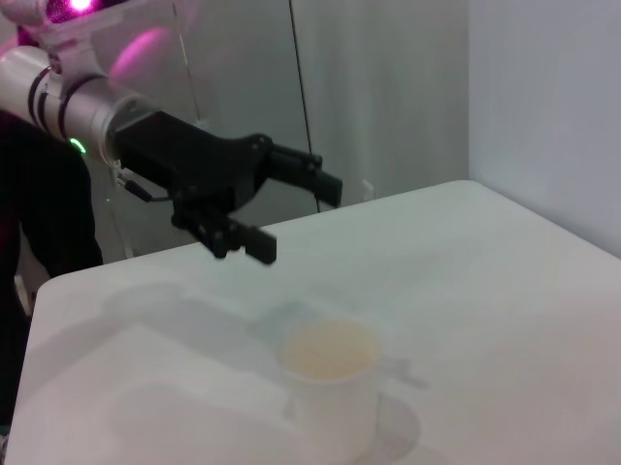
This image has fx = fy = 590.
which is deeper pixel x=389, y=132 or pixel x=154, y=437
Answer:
pixel x=389, y=132
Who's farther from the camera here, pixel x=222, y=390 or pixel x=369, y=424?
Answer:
pixel x=222, y=390
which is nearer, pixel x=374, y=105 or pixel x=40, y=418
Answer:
pixel x=40, y=418
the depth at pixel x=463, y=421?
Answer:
approximately 431 millimetres
